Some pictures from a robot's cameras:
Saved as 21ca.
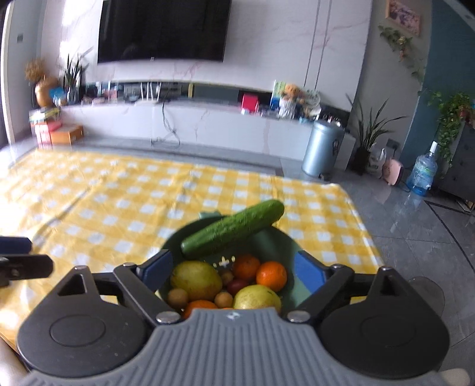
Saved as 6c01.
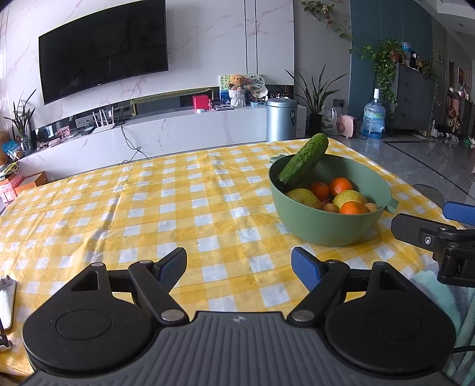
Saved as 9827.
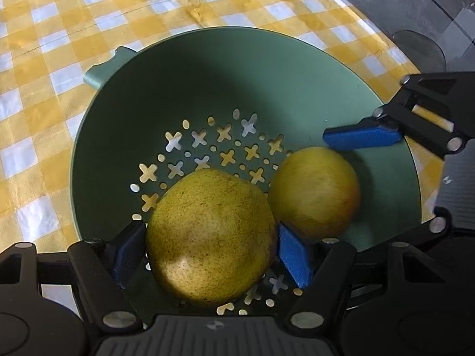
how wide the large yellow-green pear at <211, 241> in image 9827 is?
Approximately 0.058 m
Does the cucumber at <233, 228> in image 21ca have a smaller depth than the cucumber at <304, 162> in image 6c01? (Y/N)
Y
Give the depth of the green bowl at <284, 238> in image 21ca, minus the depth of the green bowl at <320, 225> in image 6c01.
0.055 m
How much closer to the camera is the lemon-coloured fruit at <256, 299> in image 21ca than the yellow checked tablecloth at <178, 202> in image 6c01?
0.171 m
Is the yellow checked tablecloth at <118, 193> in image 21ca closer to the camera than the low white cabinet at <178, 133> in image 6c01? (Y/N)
Y
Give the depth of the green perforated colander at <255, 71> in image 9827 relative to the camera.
Approximately 0.226 m
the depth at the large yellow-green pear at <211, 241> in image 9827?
Approximately 0.124 m
